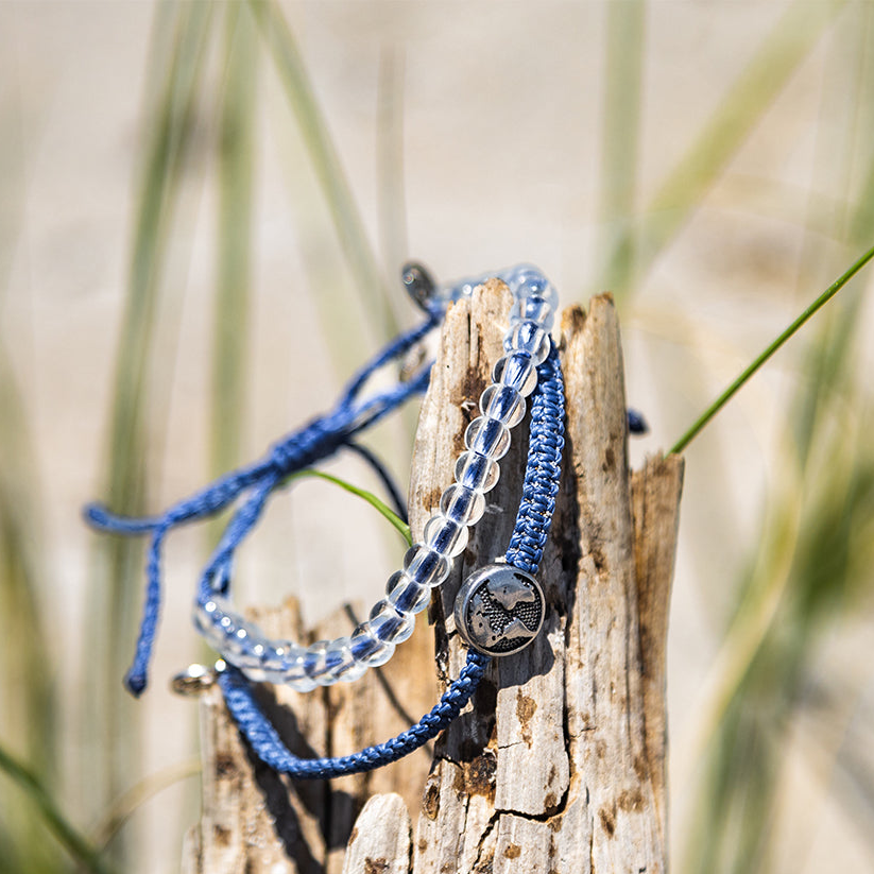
<question>How wide does the hand have to open to take the round silver charm at x=499, y=610?</question>
<answer>0.012 m.</answer>
